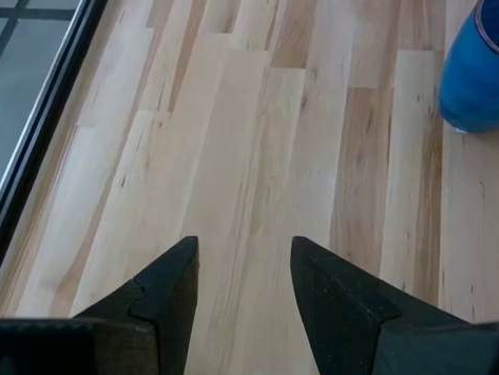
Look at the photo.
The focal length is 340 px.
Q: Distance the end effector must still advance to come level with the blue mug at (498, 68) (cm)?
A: 14.6 centimetres
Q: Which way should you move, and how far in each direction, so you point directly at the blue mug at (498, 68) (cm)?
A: right by 17.8 centimetres, up by 5.7 centimetres
